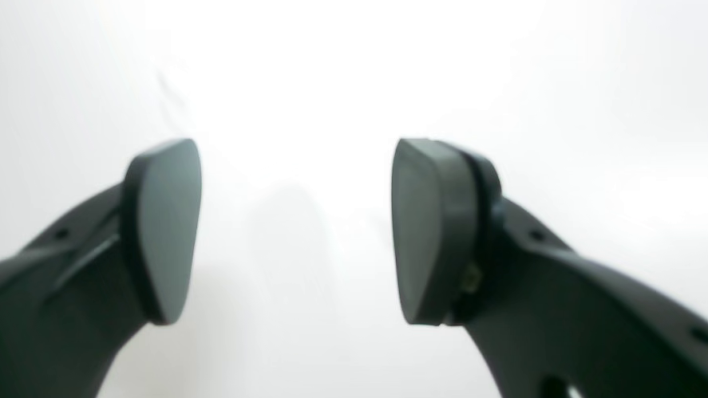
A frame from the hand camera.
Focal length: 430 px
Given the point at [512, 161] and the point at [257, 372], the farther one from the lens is the point at [512, 161].
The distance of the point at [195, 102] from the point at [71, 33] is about 7.0 cm.
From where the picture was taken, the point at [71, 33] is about 18.3 cm away.
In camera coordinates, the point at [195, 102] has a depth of 17.8 cm.
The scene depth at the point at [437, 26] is 19.4 cm.
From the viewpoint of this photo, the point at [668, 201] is 18.3 cm away.
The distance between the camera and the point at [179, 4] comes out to 18.9 cm.
